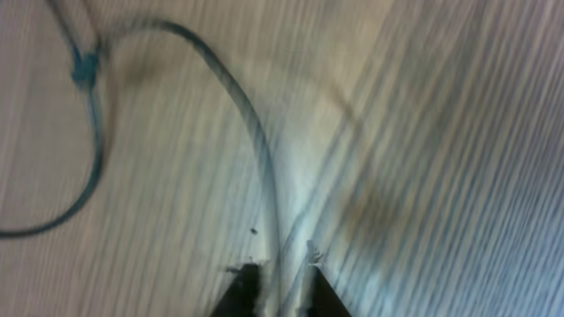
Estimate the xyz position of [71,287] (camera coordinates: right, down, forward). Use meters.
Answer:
(-0.146, 0.090, 0.225)

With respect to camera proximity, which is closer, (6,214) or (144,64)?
(144,64)

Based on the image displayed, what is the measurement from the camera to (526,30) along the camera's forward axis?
150 mm

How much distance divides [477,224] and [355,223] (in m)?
0.06

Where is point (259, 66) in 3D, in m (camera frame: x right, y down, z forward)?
(-0.012, -0.052, 0.186)

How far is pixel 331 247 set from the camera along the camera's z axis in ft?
0.58

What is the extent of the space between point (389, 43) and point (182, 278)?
0.18m

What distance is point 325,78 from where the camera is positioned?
176 mm

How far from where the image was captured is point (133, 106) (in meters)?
0.21

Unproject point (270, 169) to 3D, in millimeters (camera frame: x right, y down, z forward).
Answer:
(-6, 6, 185)

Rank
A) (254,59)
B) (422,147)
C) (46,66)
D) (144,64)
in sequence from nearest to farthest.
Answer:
(422,147) < (254,59) < (144,64) < (46,66)

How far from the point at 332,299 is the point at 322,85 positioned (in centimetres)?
12.9

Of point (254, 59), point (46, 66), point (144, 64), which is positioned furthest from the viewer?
point (46, 66)

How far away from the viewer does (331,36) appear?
6.88 inches

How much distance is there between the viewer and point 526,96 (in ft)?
0.49

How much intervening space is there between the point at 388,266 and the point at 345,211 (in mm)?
36

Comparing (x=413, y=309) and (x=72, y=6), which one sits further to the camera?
(x=72, y=6)

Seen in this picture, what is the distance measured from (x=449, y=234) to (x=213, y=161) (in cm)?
13.4

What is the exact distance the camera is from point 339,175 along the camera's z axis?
174 mm

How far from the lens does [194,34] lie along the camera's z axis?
0.648 feet

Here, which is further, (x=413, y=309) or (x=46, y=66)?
(x=46, y=66)

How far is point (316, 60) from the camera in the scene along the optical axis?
0.581 feet

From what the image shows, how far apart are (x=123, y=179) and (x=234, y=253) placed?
0.09 metres
